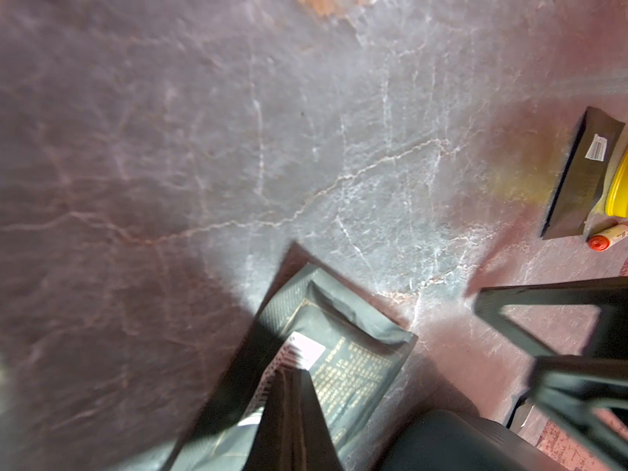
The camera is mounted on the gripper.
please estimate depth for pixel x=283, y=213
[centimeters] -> 7.7 centimeters
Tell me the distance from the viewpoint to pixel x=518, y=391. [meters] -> 0.350 meters
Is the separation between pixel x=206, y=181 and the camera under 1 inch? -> No
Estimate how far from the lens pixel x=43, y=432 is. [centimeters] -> 5.6 centimeters
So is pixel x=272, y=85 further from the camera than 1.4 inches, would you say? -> Yes
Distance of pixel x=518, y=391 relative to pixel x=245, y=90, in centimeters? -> 44.7 centimeters
